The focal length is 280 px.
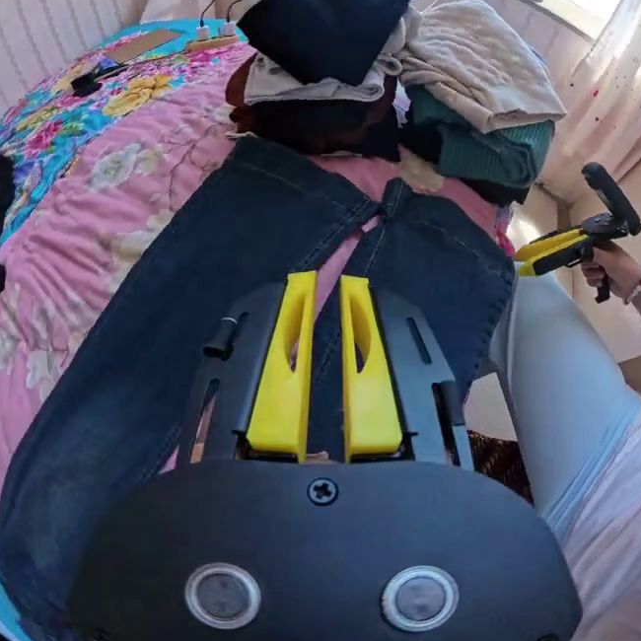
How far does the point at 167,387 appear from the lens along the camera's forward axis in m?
0.362

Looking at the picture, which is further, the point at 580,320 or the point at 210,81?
the point at 210,81

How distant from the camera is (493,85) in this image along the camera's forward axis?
349mm

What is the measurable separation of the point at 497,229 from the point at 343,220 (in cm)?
38.5

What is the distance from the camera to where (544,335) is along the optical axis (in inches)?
16.34

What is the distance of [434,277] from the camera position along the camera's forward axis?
0.434 meters

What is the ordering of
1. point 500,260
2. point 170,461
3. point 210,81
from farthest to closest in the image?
point 210,81 > point 500,260 > point 170,461

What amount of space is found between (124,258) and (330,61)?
1.679 feet

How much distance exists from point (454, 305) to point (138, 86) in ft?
3.890

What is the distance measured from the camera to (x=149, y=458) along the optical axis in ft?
1.088

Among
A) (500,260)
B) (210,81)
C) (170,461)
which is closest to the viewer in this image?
(170,461)

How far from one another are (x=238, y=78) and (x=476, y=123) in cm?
53.7

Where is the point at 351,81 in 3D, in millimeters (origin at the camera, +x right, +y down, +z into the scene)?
(51, -420, 372)

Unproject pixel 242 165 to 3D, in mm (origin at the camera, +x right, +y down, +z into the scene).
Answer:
(-162, -305, 487)

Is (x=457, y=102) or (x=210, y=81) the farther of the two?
(x=210, y=81)

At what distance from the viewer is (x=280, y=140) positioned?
508mm

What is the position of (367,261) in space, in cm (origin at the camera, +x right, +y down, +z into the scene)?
(7.5, -9.3, 43.4)

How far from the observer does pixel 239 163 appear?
48.9cm

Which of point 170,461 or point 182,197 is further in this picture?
point 182,197

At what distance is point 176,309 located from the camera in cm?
39.1

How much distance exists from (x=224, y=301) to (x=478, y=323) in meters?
0.411

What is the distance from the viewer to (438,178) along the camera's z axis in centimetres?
53.0

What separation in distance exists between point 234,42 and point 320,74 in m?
0.807
